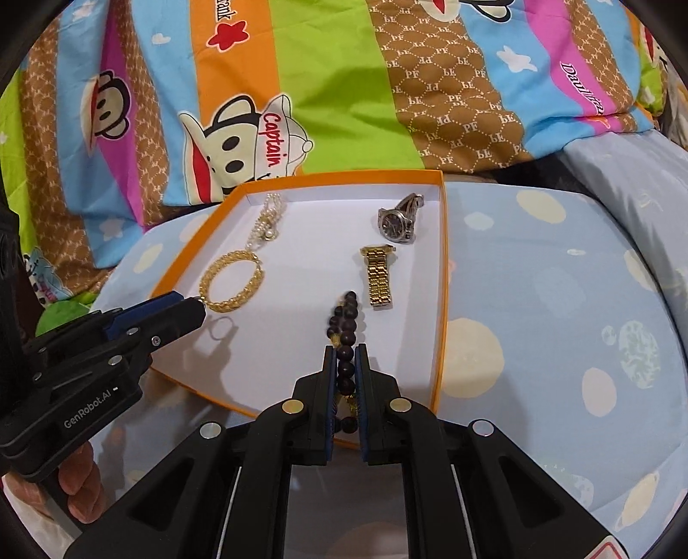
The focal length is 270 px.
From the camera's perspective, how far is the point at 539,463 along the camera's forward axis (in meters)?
0.081

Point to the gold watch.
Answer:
(379,275)

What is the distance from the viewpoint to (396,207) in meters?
0.200

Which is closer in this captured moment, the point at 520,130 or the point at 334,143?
the point at 520,130

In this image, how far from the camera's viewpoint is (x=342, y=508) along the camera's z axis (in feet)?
0.305

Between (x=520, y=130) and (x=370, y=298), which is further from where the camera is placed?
(x=520, y=130)

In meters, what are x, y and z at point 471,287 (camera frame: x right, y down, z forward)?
(0.079, -0.001, 0.154)

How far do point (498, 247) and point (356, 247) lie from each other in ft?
0.349

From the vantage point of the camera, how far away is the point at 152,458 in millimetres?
119

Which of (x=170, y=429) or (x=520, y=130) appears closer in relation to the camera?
(x=170, y=429)

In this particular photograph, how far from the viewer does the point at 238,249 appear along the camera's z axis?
0.230 meters

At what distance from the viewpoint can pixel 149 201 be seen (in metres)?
0.381

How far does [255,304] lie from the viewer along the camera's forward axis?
0.184 meters

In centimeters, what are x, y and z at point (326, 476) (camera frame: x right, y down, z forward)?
(-0.9, 8.9, 10.4)

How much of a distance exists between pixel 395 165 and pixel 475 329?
0.785 feet

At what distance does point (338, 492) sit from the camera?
0.098 m

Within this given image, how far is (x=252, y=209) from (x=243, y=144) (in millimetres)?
138

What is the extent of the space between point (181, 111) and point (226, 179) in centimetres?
14.8

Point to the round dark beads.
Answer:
(346, 323)
